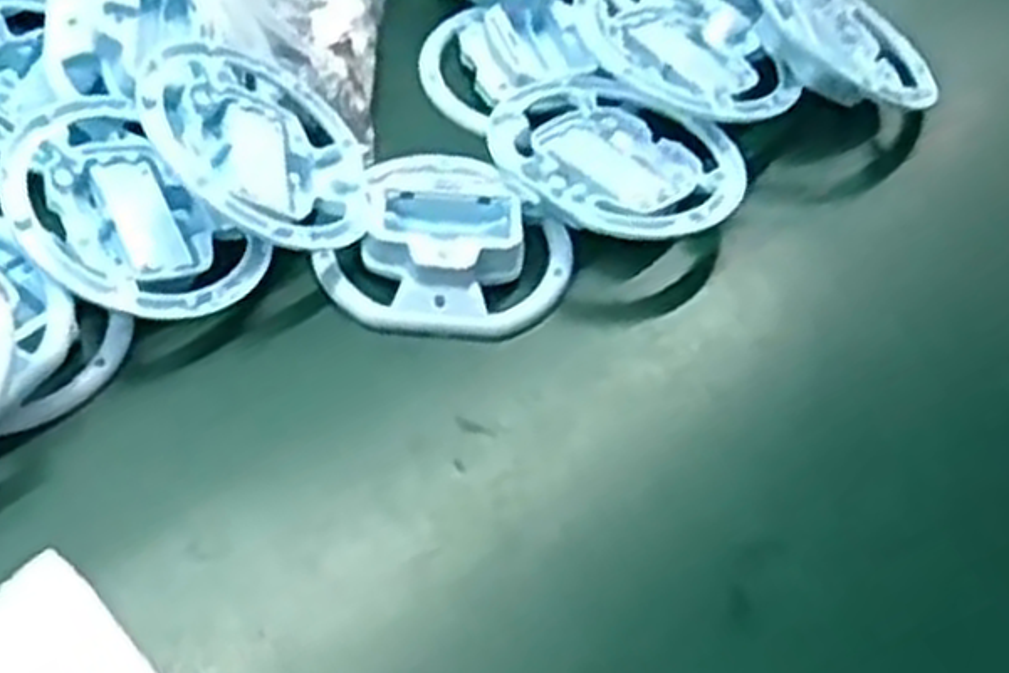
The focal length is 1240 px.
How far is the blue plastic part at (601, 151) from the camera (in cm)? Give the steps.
Edge pixels: (491, 114), (733, 213)
True size ≈ 10.9 cm
Size in pixels = sqrt((733 - 491)^2 + (213 - 114)^2) = 261 px
Depth = focal length * true size / size in pixels = 1240 * 10.9 / 261 = 51.8 cm
